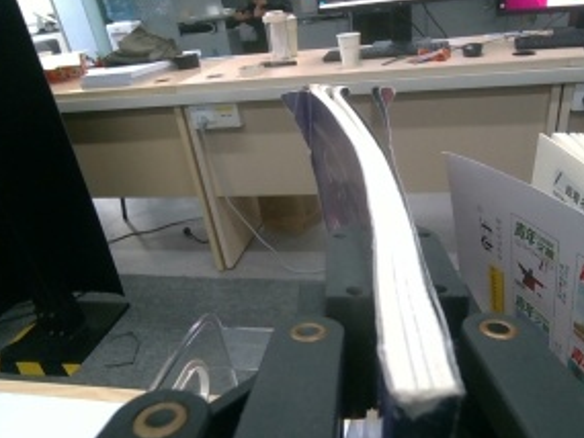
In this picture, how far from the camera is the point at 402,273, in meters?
approx. 0.08 metres
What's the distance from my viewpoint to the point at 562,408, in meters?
approx. 0.05 metres
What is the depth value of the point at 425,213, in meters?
approx. 2.01 metres
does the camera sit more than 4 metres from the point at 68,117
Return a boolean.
false
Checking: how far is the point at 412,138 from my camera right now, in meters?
approx. 1.37 metres
